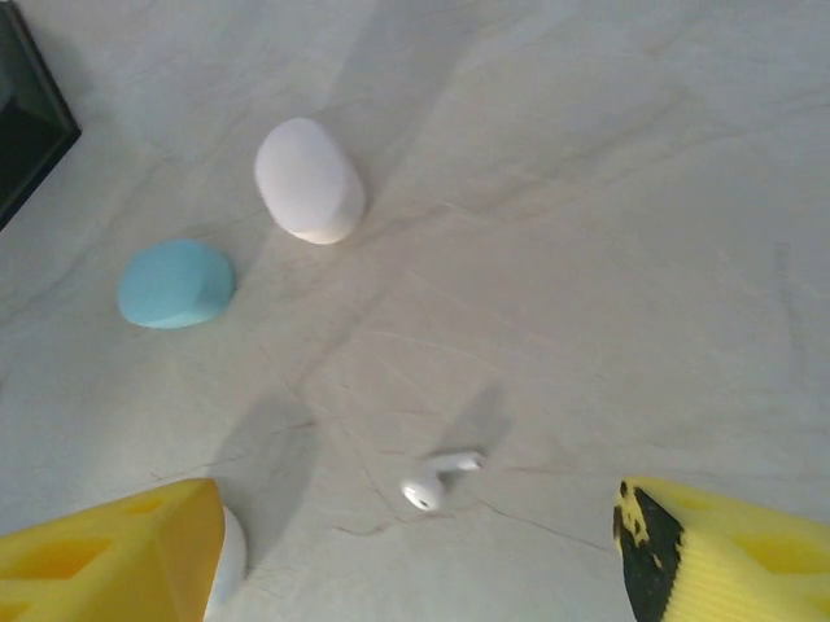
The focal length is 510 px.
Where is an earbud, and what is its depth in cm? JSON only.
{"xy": [424, 491], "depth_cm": 19.3}
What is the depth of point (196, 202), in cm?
28.4
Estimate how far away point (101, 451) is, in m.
0.279
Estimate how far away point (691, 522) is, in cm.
7.1
